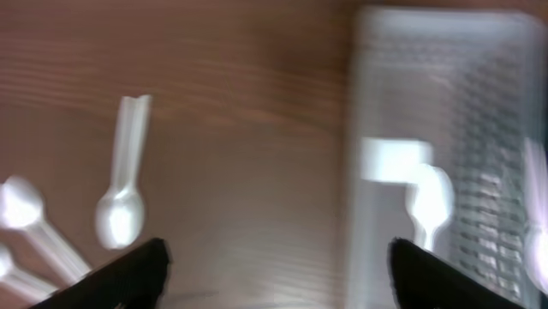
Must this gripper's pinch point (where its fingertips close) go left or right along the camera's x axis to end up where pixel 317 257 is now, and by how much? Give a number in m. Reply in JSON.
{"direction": "right", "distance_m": 0.045}

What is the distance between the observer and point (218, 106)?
0.309 meters

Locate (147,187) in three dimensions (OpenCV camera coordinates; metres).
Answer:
(-0.143, 0.036, 0.309)

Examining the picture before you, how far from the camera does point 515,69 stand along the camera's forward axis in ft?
0.965

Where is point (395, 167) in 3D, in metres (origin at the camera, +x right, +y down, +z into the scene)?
(0.127, 0.013, 0.296)

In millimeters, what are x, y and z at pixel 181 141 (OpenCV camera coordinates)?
(-106, -16, 309)

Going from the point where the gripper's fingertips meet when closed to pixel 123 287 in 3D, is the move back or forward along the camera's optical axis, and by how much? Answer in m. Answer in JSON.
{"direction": "back", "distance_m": 0.024}

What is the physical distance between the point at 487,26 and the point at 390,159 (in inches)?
7.07

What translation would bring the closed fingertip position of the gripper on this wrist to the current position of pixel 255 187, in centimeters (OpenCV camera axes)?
(-2.1, 0.1, 20.8)

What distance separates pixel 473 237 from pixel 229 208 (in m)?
0.258

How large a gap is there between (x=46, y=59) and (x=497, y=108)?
0.509 meters

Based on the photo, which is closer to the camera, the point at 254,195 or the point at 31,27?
the point at 254,195

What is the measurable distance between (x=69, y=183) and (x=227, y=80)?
0.215m

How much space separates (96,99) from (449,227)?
414mm

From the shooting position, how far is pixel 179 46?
31.4cm

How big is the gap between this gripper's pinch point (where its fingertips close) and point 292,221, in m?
0.208

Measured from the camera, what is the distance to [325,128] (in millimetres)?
302

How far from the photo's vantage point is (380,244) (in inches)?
11.54

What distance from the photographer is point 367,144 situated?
0.298m

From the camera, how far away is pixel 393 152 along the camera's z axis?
0.973 feet

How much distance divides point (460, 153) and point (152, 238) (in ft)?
1.130

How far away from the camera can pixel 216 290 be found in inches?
11.83

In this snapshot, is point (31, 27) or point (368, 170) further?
point (31, 27)

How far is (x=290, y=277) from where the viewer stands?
0.974ft
